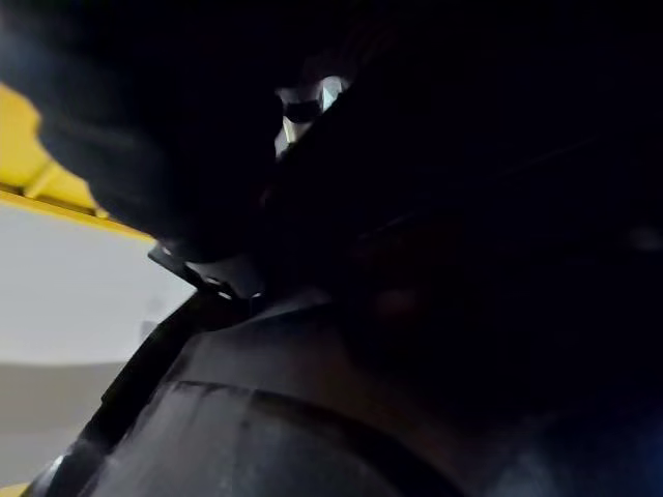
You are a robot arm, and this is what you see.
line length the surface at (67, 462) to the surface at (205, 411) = 0.069 metres
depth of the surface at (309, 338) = 0.078 metres
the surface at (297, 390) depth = 0.071 metres
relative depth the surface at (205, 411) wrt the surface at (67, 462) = -0.028 metres
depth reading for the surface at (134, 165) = 0.076 metres
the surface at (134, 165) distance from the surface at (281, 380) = 0.060 metres
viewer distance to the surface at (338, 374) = 0.068 metres
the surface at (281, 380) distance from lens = 0.075 metres
